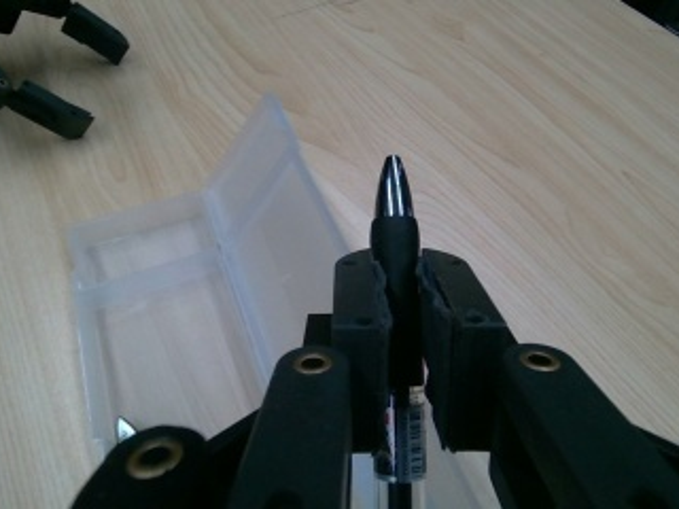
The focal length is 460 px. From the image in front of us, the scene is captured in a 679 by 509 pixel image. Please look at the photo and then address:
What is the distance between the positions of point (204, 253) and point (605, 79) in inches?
13.36

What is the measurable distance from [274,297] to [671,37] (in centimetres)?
42.6

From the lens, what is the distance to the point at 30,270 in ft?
0.82

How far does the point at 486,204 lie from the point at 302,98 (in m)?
0.15

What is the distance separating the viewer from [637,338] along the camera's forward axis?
240 mm

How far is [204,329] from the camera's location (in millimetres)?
236

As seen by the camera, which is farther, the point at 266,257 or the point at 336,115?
the point at 336,115

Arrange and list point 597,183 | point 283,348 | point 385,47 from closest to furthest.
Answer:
point 283,348, point 597,183, point 385,47

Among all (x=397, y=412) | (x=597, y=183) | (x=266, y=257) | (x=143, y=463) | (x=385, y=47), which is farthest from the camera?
(x=385, y=47)

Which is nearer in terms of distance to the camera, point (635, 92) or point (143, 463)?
point (143, 463)

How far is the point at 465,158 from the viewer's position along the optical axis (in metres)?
0.31

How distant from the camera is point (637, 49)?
38.7 centimetres

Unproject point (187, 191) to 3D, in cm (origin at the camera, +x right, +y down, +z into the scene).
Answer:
(-9.2, -3.8, 28.4)

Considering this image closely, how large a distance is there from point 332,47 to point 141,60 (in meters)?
0.15

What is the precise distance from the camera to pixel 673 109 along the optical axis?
345 mm

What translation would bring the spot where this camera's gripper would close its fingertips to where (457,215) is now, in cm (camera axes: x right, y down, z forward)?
(5.9, -3.1, 17.0)

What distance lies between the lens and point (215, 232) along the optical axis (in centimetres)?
26.8

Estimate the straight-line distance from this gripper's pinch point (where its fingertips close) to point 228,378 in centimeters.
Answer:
13.9

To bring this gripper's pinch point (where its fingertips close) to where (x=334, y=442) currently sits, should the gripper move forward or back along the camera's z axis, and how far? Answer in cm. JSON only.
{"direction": "back", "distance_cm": 5.8}

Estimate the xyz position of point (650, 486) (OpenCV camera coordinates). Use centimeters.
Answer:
(3.2, 2.4, 4.6)

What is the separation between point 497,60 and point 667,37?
0.563 feet

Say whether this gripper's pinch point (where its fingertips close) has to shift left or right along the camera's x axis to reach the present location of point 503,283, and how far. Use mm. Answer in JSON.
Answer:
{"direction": "right", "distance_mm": 79}

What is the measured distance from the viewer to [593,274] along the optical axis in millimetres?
261

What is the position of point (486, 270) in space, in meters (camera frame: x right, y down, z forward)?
(0.084, 0.009, 0.260)

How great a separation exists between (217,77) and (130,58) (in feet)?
0.23

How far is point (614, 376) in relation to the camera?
0.23m

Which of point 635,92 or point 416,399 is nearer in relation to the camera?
point 416,399
